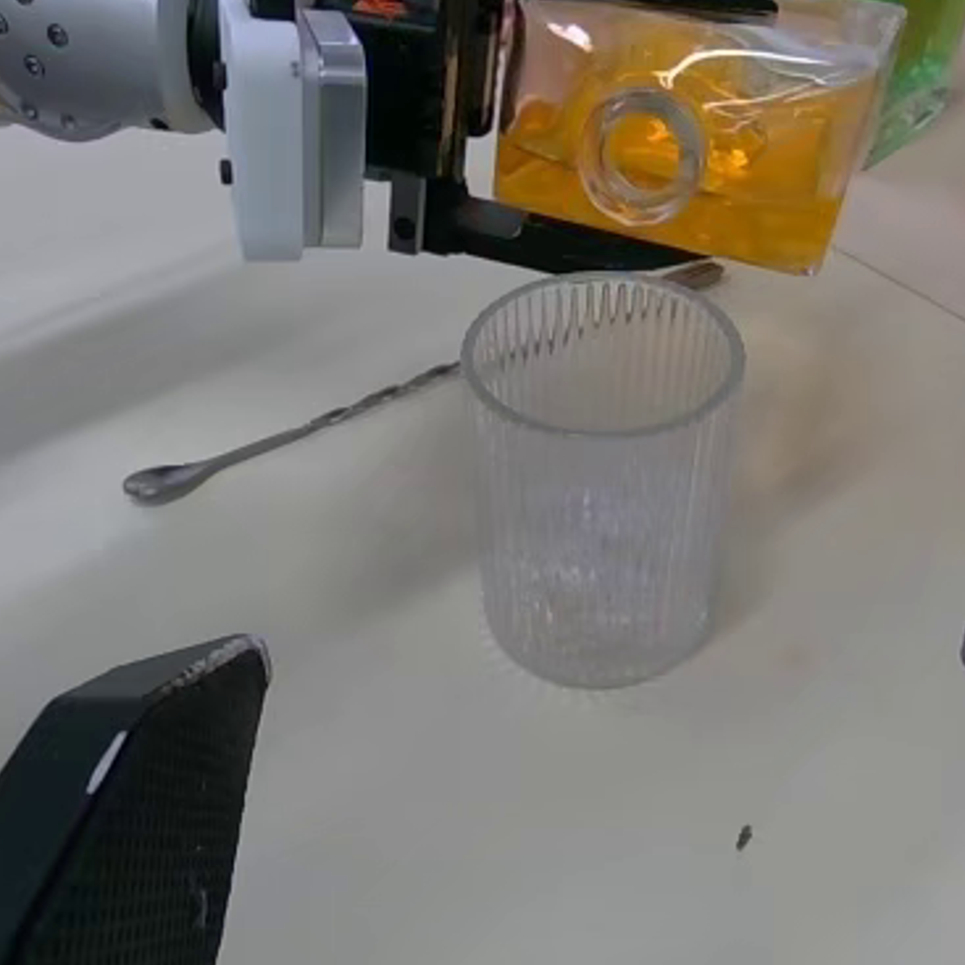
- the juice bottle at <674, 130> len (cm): 8.7
